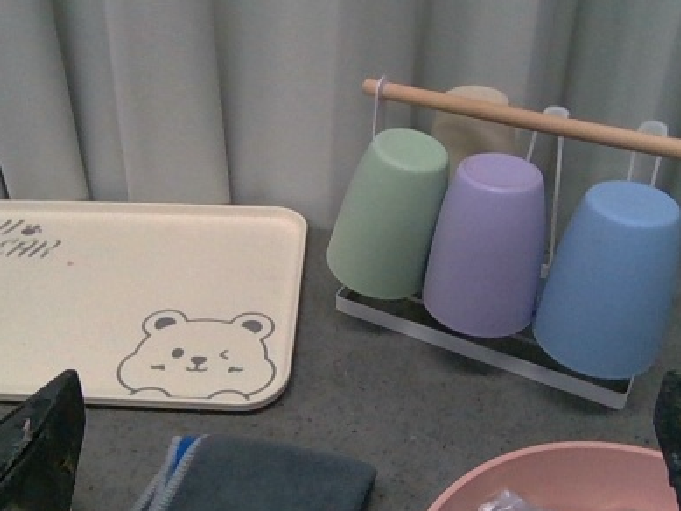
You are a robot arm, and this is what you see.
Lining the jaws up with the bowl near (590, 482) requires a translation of 12.9 centimeters to the right and 19.5 centimeters down.
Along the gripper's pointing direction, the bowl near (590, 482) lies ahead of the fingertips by 14.8 centimeters.
